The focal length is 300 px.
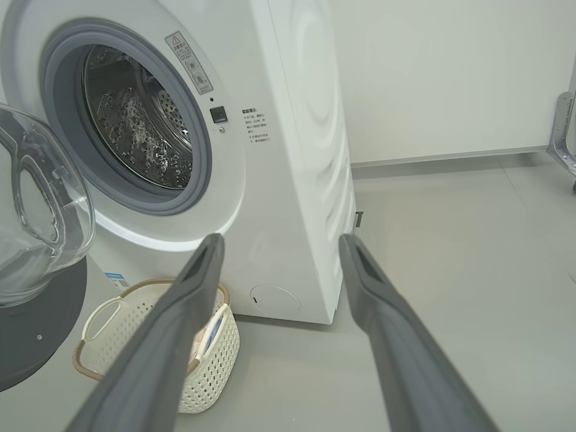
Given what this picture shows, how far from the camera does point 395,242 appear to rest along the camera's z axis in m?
0.78

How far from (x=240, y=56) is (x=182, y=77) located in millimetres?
97

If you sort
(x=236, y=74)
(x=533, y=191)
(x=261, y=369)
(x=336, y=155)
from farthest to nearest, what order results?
(x=533, y=191), (x=336, y=155), (x=261, y=369), (x=236, y=74)

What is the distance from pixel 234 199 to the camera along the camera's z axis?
478 mm

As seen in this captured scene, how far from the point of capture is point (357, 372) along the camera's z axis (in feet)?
1.72

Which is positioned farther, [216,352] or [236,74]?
[216,352]

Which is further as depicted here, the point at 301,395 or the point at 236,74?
the point at 301,395

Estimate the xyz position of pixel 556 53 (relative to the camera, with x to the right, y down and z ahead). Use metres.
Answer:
(0.667, -0.403, 0.737)

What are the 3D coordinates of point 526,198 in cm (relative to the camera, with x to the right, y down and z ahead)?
(63.4, -4.7, 81.1)

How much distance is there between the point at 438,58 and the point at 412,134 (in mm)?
218

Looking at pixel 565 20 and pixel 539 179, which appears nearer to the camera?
pixel 565 20

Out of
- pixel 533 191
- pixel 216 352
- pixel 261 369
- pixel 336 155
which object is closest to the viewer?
pixel 216 352

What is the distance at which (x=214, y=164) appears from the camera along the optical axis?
457 millimetres

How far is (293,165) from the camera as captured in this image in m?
0.41

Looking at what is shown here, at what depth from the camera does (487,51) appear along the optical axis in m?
0.77

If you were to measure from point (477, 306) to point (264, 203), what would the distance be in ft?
1.51

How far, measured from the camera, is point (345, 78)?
2.920 feet

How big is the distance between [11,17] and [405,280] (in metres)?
0.84

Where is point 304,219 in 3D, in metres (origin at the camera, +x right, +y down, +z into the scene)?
(0.024, 0.004, 0.450)

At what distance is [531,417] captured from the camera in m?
0.42

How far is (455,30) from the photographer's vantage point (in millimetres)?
759

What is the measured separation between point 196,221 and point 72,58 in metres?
0.33

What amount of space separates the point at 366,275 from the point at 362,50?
907 millimetres
